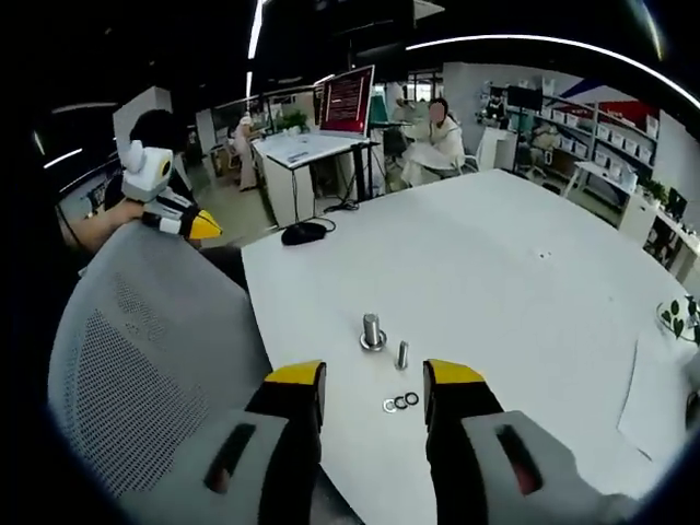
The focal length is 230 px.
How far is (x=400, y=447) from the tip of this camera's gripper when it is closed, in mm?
177

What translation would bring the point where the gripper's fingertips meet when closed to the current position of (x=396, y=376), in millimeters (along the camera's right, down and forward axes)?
(32, 97, 150)

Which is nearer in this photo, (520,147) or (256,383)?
(256,383)

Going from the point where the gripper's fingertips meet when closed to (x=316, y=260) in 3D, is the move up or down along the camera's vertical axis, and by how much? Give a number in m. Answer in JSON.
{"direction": "up", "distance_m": 0.058}

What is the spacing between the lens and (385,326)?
0.34 metres

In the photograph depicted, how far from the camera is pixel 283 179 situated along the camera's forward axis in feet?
7.58

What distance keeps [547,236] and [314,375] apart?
0.69 m

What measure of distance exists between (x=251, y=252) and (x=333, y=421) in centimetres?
45.5

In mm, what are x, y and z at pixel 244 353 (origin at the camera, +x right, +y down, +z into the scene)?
(-188, 145, 309)

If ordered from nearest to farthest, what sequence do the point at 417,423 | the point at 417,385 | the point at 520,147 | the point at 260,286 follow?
the point at 417,423 < the point at 417,385 < the point at 260,286 < the point at 520,147

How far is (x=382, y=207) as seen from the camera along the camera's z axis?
67.0 centimetres

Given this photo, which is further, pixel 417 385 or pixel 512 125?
pixel 512 125

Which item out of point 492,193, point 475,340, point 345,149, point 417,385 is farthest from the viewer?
point 492,193

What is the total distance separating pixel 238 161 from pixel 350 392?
5.35 meters

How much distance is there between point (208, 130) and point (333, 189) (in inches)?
150.21

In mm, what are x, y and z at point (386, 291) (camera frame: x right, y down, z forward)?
(40, 52, 403)

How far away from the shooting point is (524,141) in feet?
10.63

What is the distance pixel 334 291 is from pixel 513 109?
198.28 inches

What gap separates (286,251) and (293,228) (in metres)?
0.06

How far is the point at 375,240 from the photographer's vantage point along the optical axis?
1.756 feet

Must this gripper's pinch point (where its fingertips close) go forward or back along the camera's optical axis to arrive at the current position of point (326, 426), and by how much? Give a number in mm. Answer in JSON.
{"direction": "forward", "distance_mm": 100}

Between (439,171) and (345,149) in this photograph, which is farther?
(439,171)

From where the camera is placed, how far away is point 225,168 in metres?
4.37

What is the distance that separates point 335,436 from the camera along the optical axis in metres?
0.22

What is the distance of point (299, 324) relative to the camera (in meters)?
0.36

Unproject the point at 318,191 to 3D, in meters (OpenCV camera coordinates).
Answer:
(-0.591, -0.924, 2.912)

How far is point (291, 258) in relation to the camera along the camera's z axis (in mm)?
504
